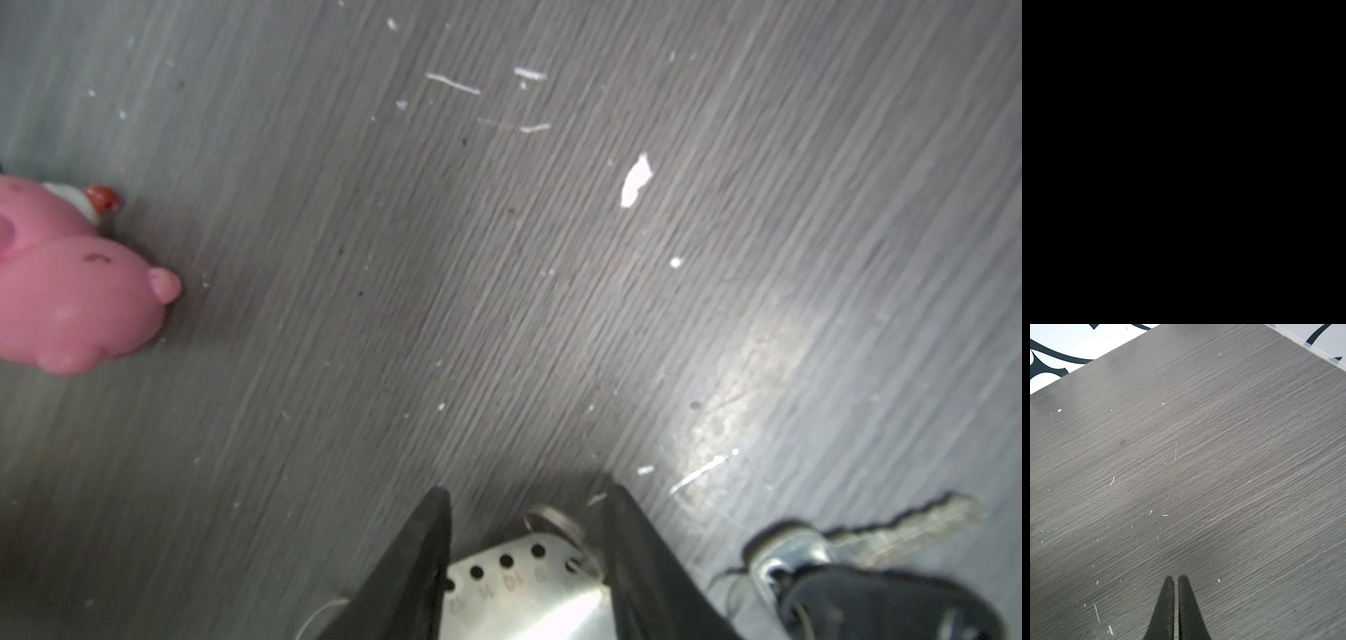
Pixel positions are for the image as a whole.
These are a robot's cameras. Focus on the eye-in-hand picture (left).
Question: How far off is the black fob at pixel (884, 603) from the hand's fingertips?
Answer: 90 millimeters

